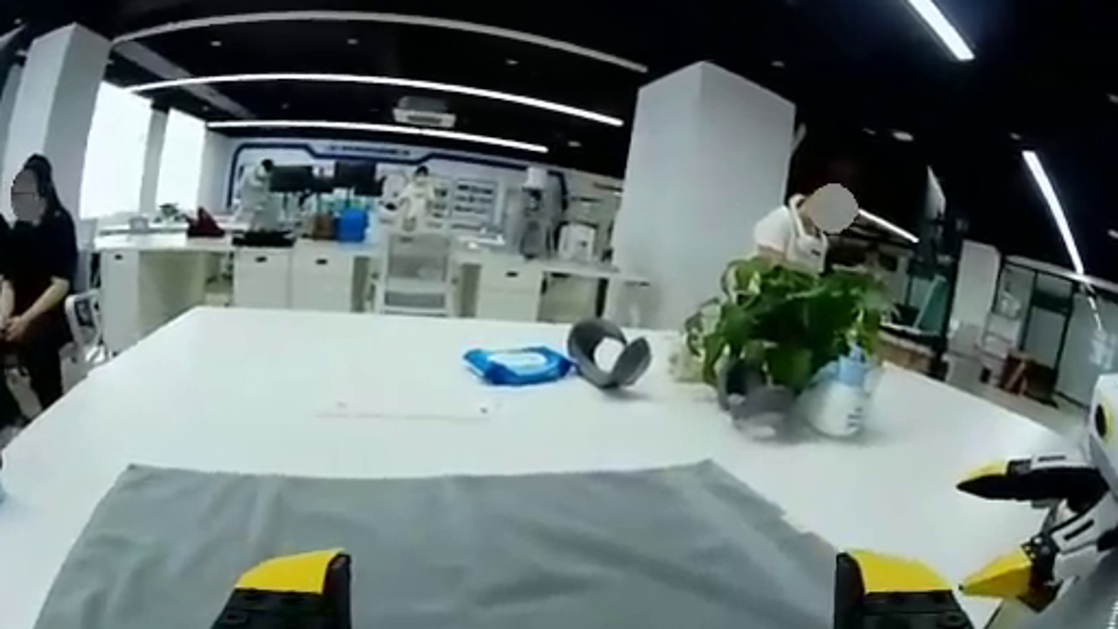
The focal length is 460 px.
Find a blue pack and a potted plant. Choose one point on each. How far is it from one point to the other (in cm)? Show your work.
Blue pack: at (512, 368), depth ≈ 76.5 cm
Potted plant: at (769, 341), depth ≈ 77.6 cm
Difference in the image plane ≈ 44.6 cm
Depth difference = 77.6 - 76.5 = 1.1 cm
Total distance = √(difference in the image plane² + depth difference²) = √(44.6² + 1.1²) = 44.6 cm
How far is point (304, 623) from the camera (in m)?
0.065
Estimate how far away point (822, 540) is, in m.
0.424
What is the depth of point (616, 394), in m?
0.800
